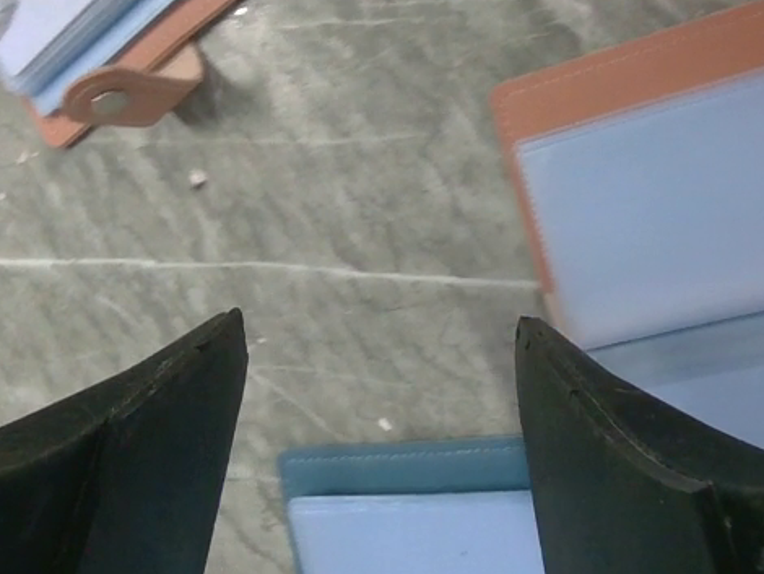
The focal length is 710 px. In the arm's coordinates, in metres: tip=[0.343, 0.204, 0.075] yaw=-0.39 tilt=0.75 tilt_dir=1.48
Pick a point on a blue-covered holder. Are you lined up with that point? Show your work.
Blue-covered holder: pixel (416, 542)
Spot straight below the gripper: (442, 274)
Error right in the image ≈ -0.005 m
Error up in the image ≈ -0.082 m
Image right, in the arm's axes = (cos(yaw), sin(yaw)) = (cos(-0.39), sin(-0.39)) = (0.925, -0.380)
Image up, in the arm's axes = (-sin(yaw), cos(yaw)) = (0.380, 0.925)
Move = error right · image right + error up · image up = -0.005 · (0.925, -0.380) + (-0.082) · (0.380, 0.925) = (-0.036, -0.074) m
New position = tip + move = (0.343, 0.204) + (-0.036, -0.074) = (0.307, 0.130) m
Distance to move = √((-0.036)² + (-0.074)²) = 0.082 m
Lined up (within 0.02 m)? 0.082 ≥ 0.02, so no
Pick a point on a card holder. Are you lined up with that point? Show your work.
Card holder: pixel (742, 184)
Spot straight below the gripper: (442, 274)
Error right in the image ≈ 0.078 m
Error up in the image ≈ 0.030 m
Image right, in the arm's axes = (cos(yaw), sin(yaw)) = (cos(-0.39), sin(-0.39)) = (0.925, -0.380)
Image up, in the arm's axes = (-sin(yaw), cos(yaw)) = (0.380, 0.925)
Move = error right · image right + error up · image up = 0.078 · (0.925, -0.380) + 0.030 · (0.380, 0.925) = (0.084, -0.002) m
New position = tip + move = (0.343, 0.204) + (0.084, -0.002) = (0.427, 0.202) m
Distance to move = √(0.084² + (-0.002)²) = 0.084 m
Lined up (within 0.02 m)? 0.084 ≥ 0.02, so no
